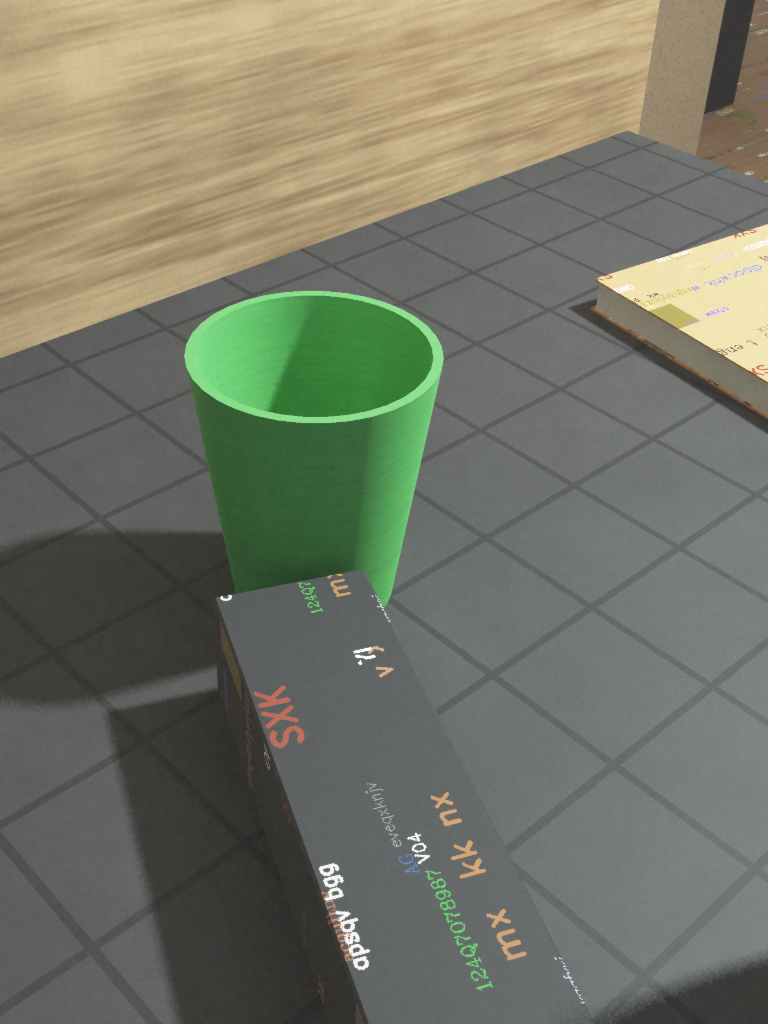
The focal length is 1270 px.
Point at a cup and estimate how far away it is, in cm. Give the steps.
Location: (313, 467)
Endpoints: (201, 434), (421, 455)
Span in the image = √((421 − 201)² + (455 − 434)²) = 221 px
Actual span ≈ 6.5 cm
Distance from the camera = focal length × actual span ÷ span in the image = 1270 × 6.5 ÷ 221 = 37.4 cm
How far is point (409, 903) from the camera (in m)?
0.284
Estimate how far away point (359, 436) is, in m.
0.351
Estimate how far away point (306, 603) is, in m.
0.362
